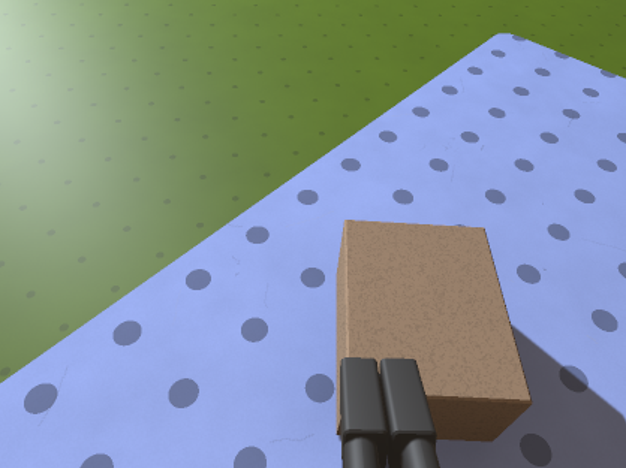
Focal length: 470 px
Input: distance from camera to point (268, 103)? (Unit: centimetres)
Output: 30.4 centimetres
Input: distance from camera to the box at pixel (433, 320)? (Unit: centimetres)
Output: 16.2 centimetres
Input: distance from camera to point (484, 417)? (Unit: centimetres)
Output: 15.6 centimetres
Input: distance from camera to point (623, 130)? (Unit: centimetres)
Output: 30.4 centimetres
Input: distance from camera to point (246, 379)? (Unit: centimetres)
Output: 18.6 centimetres
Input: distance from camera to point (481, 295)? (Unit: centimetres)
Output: 16.9 centimetres
